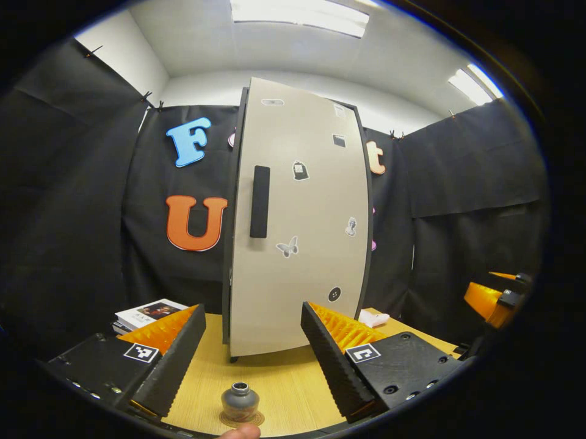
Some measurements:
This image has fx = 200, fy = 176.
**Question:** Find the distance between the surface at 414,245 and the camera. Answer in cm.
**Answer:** Estimated at 98.9cm.

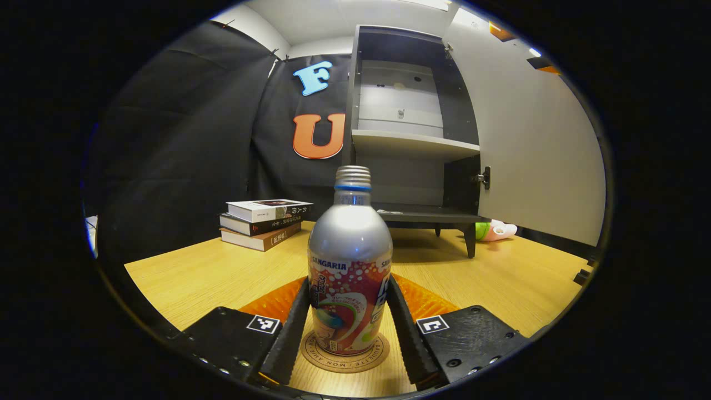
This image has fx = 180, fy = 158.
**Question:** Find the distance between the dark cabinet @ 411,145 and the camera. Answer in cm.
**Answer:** Estimated at 38.7cm.

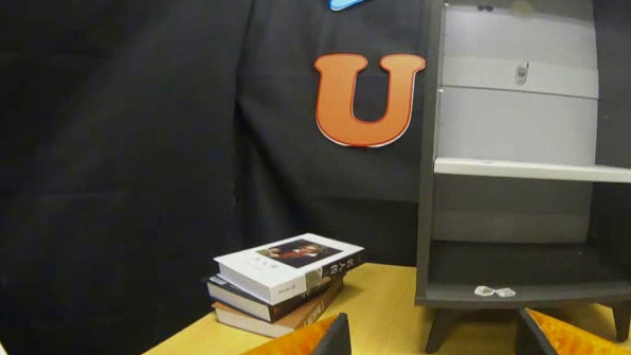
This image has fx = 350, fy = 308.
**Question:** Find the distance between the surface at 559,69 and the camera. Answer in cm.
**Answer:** Estimated at 49.7cm.

